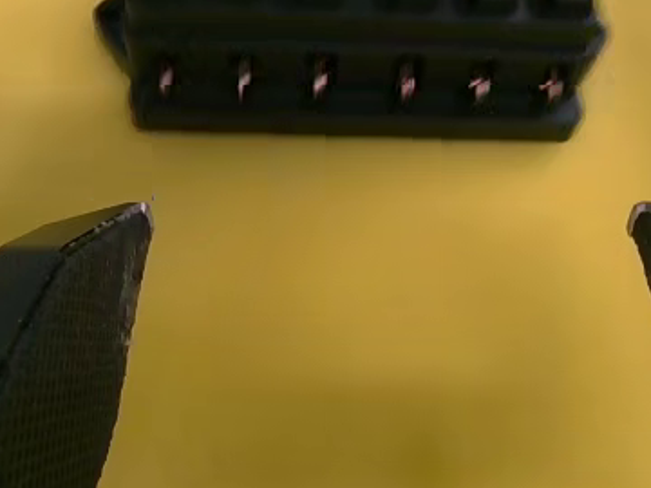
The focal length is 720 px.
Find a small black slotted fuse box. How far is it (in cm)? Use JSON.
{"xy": [404, 13], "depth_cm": 13.0}
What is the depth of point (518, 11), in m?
0.132
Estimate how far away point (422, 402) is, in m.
0.117
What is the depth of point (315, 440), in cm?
11.3
